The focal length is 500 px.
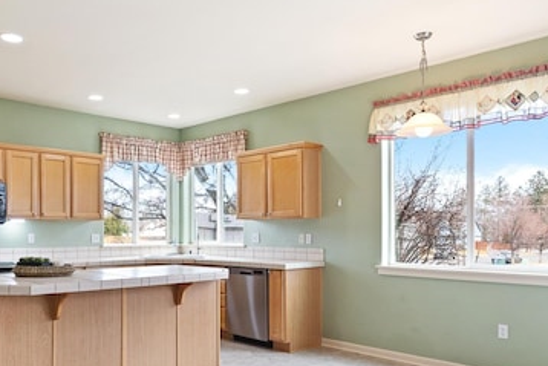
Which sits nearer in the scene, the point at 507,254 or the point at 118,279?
the point at 118,279

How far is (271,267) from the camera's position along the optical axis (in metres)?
5.13

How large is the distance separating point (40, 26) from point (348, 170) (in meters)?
3.23

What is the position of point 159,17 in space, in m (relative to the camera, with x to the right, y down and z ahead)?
(-0.81, -1.15, 3.58)

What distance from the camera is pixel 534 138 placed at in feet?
14.5

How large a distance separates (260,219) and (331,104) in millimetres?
1537

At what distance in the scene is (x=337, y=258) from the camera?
17.8 feet

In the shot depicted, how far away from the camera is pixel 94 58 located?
14.2ft

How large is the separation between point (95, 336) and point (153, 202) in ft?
12.4

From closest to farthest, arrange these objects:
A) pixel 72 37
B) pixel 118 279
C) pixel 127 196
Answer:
pixel 118 279 → pixel 72 37 → pixel 127 196

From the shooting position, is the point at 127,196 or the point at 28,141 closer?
the point at 28,141

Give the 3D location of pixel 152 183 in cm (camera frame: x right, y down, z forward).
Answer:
(-173, 0, 699)

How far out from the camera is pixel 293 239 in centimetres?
587

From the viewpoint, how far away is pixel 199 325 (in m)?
4.04

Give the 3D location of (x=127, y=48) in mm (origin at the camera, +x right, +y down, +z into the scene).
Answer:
(-1209, -1102, 4135)

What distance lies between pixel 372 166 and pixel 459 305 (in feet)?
5.03

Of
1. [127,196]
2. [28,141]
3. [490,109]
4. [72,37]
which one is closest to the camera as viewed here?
[72,37]

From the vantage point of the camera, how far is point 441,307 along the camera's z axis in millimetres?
4677

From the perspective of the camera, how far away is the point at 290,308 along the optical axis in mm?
5085

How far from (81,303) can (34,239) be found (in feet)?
8.75

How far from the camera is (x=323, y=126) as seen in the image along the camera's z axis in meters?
5.67

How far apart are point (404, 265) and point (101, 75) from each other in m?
3.42

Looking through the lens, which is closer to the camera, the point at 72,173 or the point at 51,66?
the point at 51,66
